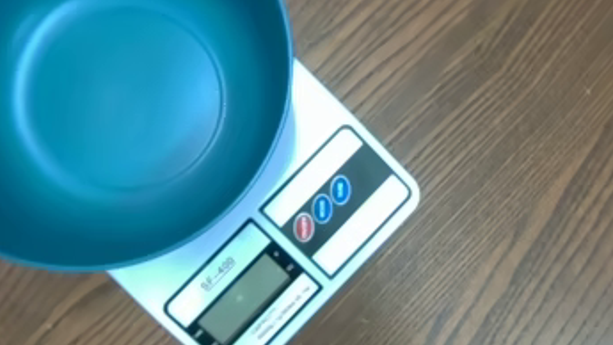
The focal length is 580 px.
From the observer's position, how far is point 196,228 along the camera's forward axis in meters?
0.239

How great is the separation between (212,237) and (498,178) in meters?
0.170

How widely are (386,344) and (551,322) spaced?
10.1 cm

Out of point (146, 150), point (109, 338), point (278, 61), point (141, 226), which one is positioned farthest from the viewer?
point (109, 338)

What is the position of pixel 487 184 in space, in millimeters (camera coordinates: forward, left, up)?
(338, -109, -7)

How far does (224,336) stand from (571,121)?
240 millimetres

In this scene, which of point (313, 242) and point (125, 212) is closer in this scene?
point (125, 212)

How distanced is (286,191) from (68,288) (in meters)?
0.135

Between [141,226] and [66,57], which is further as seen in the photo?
[66,57]

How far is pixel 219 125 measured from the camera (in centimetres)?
30.6

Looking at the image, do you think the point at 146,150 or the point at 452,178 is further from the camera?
the point at 452,178

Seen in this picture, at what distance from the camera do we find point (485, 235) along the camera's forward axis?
0.334 m

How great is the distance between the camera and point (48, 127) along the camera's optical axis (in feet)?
0.995

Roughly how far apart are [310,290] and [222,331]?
5.2 centimetres

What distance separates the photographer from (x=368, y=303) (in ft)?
1.081

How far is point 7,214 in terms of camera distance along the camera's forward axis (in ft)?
0.863

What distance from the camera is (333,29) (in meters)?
0.349

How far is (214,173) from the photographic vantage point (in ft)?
0.974

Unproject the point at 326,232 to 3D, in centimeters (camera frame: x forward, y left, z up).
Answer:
(31.8, -1.1, -3.3)

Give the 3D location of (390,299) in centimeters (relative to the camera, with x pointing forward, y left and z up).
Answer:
(33.0, -4.9, -7.4)

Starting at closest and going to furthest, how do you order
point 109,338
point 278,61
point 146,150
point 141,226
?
point 278,61, point 141,226, point 146,150, point 109,338

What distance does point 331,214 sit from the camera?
319mm
